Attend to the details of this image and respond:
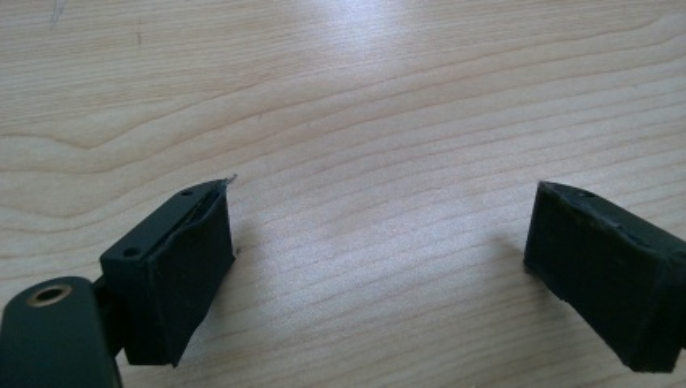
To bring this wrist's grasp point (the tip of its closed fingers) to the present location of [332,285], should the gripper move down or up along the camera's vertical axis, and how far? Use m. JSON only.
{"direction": "down", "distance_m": 0.024}

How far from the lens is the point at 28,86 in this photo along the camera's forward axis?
133 millimetres

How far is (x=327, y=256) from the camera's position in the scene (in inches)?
4.07

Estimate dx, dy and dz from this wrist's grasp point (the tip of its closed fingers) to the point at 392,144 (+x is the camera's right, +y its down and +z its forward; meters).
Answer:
(0.007, -0.019, 0.008)

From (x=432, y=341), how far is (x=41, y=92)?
0.533 ft

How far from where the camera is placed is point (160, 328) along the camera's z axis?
0.06m

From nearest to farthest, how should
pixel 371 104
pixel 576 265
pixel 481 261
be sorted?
pixel 576 265
pixel 481 261
pixel 371 104

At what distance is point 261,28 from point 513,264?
12.9 centimetres

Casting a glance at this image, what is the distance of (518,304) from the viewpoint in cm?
9.7

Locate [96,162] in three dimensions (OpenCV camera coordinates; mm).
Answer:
(-84, -11, 118)

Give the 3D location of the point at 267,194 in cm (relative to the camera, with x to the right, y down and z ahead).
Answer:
(-2.4, 0.0, 11.2)

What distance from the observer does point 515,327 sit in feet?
0.31

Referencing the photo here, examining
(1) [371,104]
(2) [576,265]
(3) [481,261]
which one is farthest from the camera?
(1) [371,104]

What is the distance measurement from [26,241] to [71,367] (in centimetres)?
8.6

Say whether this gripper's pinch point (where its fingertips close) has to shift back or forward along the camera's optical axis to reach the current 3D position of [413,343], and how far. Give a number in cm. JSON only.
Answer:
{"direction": "back", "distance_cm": 1.9}

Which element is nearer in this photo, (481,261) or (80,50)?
(481,261)

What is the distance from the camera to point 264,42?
141 millimetres

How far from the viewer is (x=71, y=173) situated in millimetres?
116

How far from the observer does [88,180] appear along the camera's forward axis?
115 millimetres

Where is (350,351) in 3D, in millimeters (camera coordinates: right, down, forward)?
(2, 41, 92)

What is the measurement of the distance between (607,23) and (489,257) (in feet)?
0.39

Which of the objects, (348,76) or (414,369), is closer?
(414,369)

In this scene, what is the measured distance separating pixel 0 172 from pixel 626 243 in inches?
6.89

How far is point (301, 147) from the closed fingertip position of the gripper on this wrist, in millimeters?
31

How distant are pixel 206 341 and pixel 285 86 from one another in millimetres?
89

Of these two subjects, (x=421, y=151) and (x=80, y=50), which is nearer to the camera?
(x=421, y=151)

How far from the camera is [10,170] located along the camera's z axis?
11.7 centimetres
